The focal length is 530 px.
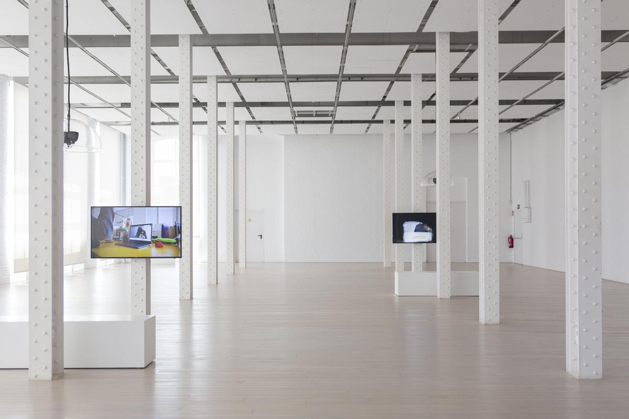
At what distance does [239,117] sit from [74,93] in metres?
5.97

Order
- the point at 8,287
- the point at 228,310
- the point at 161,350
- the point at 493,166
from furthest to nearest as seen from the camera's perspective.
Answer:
the point at 8,287
the point at 228,310
the point at 493,166
the point at 161,350

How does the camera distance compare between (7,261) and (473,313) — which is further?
(7,261)

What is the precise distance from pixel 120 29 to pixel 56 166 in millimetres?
6101

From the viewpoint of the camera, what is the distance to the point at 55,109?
5.57 metres

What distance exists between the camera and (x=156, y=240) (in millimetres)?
6633

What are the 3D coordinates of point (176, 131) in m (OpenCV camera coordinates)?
(-5.92, -3.37, 22.62)

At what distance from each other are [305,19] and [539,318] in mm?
6989

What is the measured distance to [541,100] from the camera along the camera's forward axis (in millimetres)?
17250

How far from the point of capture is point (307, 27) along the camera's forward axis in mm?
10773

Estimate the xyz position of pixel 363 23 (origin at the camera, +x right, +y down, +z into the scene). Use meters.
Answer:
(0.98, -3.71, 10.50)

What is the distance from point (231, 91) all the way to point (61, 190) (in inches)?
435

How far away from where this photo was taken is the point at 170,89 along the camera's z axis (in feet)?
51.2

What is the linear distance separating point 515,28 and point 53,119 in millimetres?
9017

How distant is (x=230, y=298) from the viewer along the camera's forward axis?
461 inches

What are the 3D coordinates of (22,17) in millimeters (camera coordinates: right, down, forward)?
(-5533, -3654, 9969)

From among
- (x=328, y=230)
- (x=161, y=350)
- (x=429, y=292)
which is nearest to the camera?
(x=161, y=350)

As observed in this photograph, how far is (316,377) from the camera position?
17.8 ft

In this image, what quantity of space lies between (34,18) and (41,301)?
2949 millimetres

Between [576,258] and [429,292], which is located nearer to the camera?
[576,258]

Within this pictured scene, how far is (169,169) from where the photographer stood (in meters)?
24.2

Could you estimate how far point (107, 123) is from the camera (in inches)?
846

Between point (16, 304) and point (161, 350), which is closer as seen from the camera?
point (161, 350)
